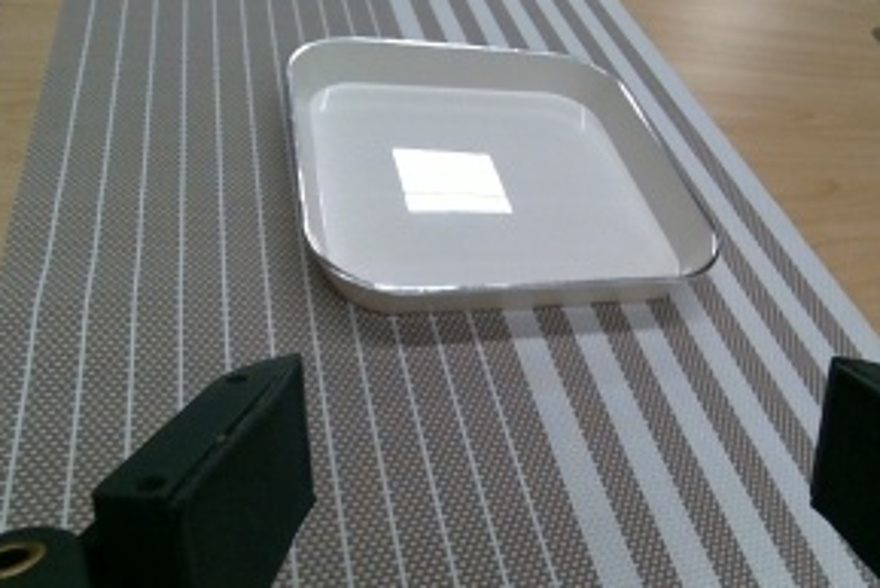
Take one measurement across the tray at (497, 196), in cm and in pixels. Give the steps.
Real size ≈ 15.3 cm
Edges: (296, 175), (680, 175)
Size in pixels = 680 - 296 = 384 px
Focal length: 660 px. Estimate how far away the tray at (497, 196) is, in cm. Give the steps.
Distance = focal length * real size / size in pixels = 660 * 15.3 / 384 = 26.3 cm
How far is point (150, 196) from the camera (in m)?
0.23
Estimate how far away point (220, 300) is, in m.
0.21
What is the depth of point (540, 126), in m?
0.30
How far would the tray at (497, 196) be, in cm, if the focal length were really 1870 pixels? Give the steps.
Distance = focal length * real size / size in pixels = 1870 * 15.3 / 384 = 74.5 cm
